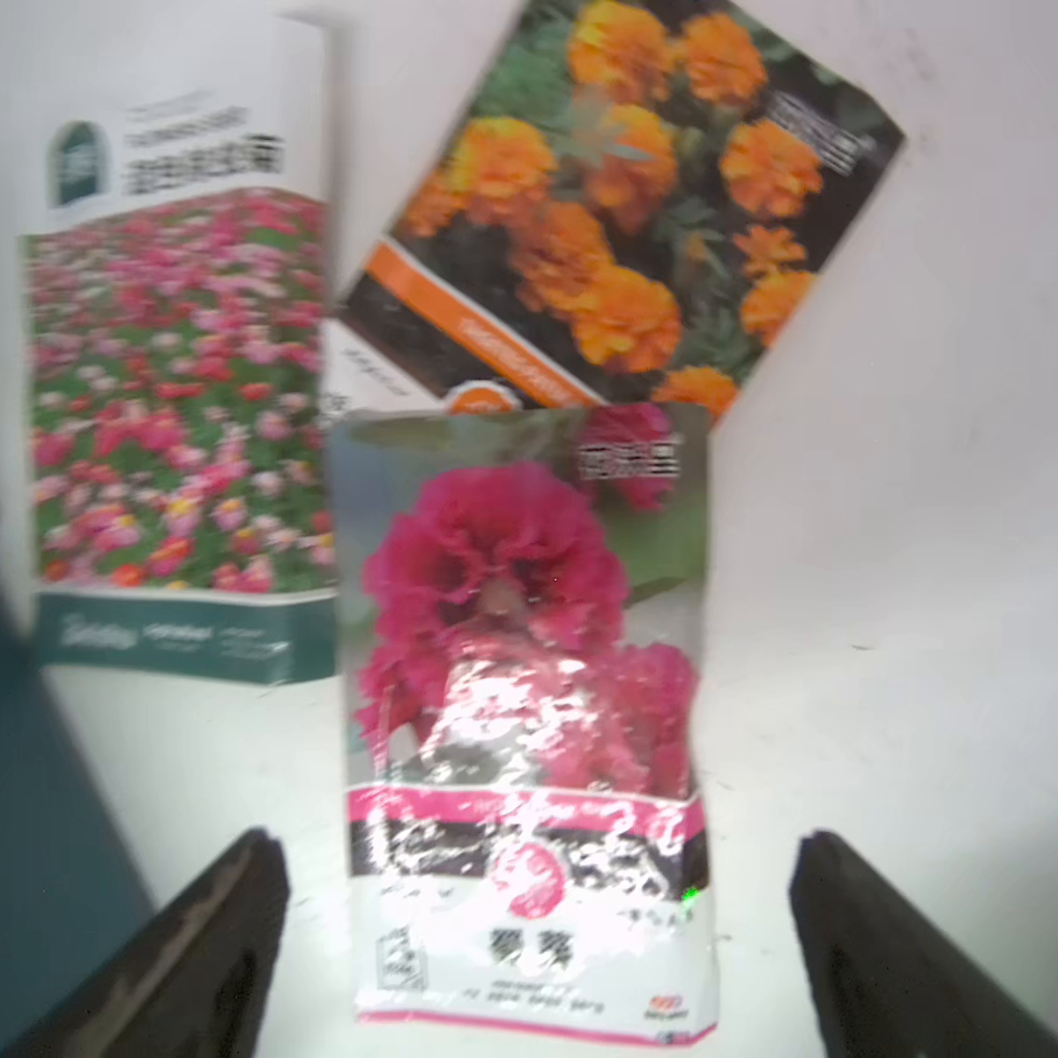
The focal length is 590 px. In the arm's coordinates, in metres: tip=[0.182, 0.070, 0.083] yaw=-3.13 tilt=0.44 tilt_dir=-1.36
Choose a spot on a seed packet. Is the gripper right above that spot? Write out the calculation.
Seed packet: pixel (527, 689)
Spot straight below the gripper: (549, 704)
Gap right in the picture ≈ -0.007 m
Gap up in the picture ≈ 0.003 m
Picture right, in the arm's axes = (cos(yaw), sin(yaw)) = (cos(-3.13), sin(-3.13)) = (-1.000, -0.012)
Picture up, in the arm's axes = (-sin(yaw), cos(yaw)) = (0.012, -1.000)
Move = gap right · picture right + gap up · picture up = -0.007 · (-1.000, -0.012) + 0.003 · (0.012, -1.000) = (0.007, -0.003) m
Target = tip + move = (0.182, 0.070) + (0.007, -0.003) = (0.189, 0.067) m
Distance to move = √(0.007² + (-0.003)²) = 0.008 m
Lined up (within 0.02 m)? 0.008 < 0.02, so yes
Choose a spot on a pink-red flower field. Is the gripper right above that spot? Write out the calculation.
Pink-red flower field: pixel (180, 396)
Spot straight below the gripper: (549, 704)
Gap right in the picture ≈ -0.109 m
Gap up in the picture ≈ 0.083 m
Picture right, in the arm's axes = (cos(yaw), sin(yaw)) = (cos(-3.13), sin(-3.13)) = (-1.000, -0.012)
Picture up, in the arm's axes = (-sin(yaw), cos(yaw)) = (0.012, -1.000)
Move = gap right · picture right + gap up · picture up = -0.109 · (-1.000, -0.012) + 0.083 · (0.012, -1.000) = (0.110, -0.082) m
Target = tip + move = (0.182, 0.070) + (0.110, -0.082) = (0.292, -0.012) m
Distance to move = √(0.110² + (-0.082)²) = 0.137 m
Lined up (within 0.02 m)? 0.137 ≥ 0.02, so no
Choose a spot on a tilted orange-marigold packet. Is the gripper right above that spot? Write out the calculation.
Tilted orange-marigold packet: pixel (628, 212)
Spot straight below the gripper: (549, 704)
Gap right in the picture ≈ 0.021 m
Gap up in the picture ≈ 0.130 m
Picture right, in the arm's axes = (cos(yaw), sin(yaw)) = (cos(-3.13), sin(-3.13)) = (-1.000, -0.012)
Picture up, in the arm's axes = (-sin(yaw), cos(yaw)) = (0.012, -1.000)
Move = gap right · picture right + gap up · picture up = 0.021 · (-1.000, -0.012) + 0.130 · (0.012, -1.000) = (-0.019, -0.130) m
Target = tip + move = (0.182, 0.070) + (-0.019, -0.130) = (0.163, -0.060) m
Distance to move = √((-0.019)² + (-0.130)²) = 0.131 m
Lined up (within 0.02 m)? 0.131 ≥ 0.02, so no
